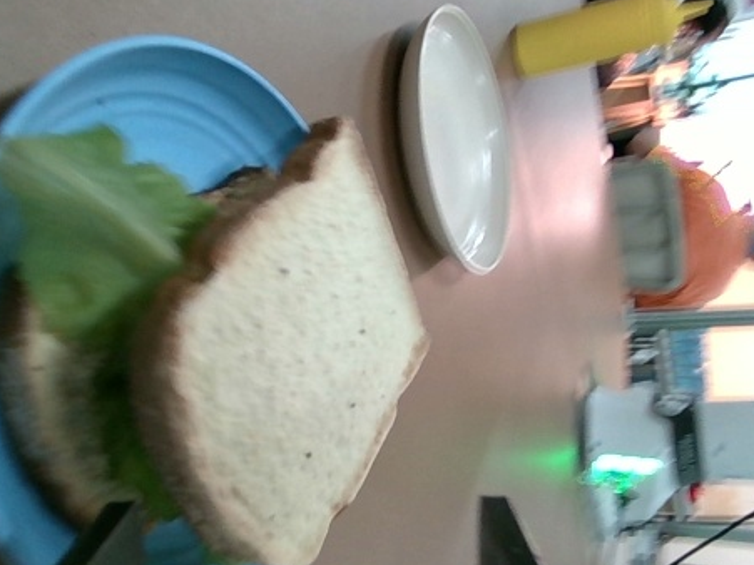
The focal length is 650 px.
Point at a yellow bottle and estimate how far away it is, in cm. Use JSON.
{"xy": [607, 29], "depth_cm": 71.2}
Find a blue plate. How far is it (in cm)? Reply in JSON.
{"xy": [191, 109], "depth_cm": 24.9}
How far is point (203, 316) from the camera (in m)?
0.17
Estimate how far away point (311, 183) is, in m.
0.22
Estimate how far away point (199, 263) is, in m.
0.18
